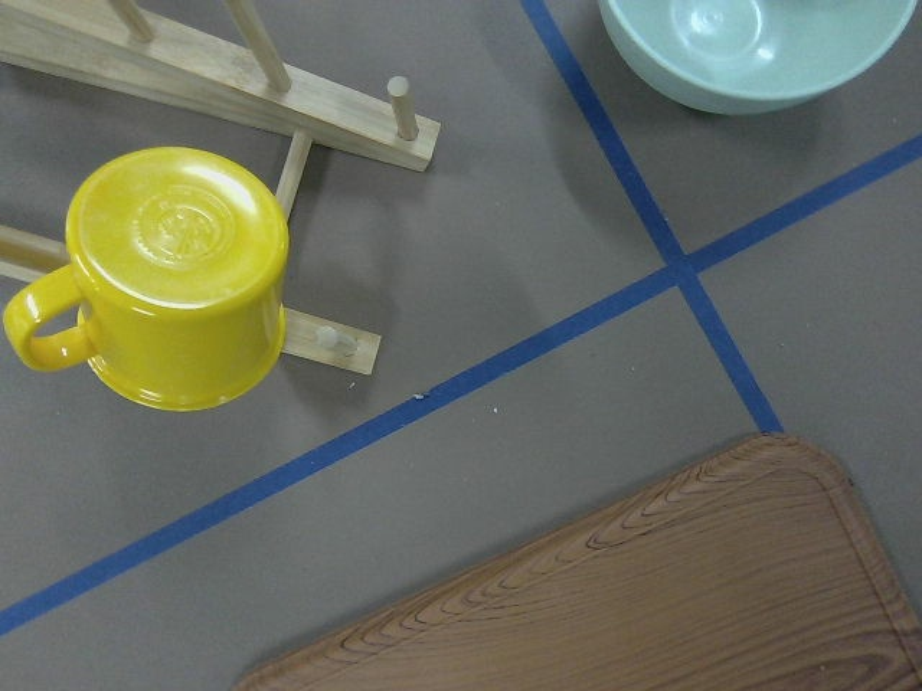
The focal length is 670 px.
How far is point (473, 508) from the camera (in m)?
0.303
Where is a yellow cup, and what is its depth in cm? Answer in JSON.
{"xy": [177, 236], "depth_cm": 20.8}
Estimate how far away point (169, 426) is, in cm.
30.8
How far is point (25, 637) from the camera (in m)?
0.299
